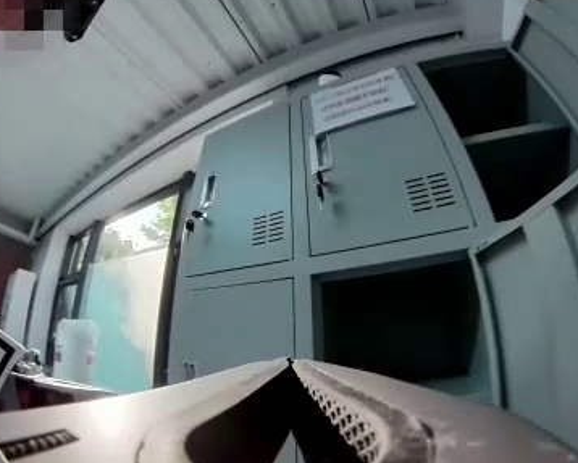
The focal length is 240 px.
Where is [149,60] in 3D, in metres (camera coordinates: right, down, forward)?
(-0.950, -1.178, 1.351)

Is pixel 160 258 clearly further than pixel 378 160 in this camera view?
Yes

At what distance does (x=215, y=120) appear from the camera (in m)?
1.619

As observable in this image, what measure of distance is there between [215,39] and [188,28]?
18.6cm

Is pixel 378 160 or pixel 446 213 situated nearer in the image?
pixel 446 213

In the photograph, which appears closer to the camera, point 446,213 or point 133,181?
point 446,213

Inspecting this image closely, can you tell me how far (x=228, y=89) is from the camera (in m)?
1.502

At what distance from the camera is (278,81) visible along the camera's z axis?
1402 mm

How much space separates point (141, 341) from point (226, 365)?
171.4cm

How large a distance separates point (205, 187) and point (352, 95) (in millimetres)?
419

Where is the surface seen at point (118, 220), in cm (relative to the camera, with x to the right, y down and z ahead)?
(-198.8, -14.6, 252.1)

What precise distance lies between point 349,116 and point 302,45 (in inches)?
50.23

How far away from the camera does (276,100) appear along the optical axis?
1.399 metres

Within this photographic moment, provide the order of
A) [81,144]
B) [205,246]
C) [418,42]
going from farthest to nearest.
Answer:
[81,144]
[418,42]
[205,246]

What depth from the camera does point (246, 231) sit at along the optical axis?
1.596 ft

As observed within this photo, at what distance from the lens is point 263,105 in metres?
1.442

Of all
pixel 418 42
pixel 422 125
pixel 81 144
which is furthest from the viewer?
pixel 81 144

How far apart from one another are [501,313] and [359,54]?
1.507 meters

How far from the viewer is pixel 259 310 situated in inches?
15.91

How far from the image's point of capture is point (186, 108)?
5.492 ft

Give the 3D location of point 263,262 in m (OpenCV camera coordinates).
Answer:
(-0.045, 0.056, 0.438)

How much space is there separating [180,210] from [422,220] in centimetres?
181.5

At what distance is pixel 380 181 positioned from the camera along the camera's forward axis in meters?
0.400
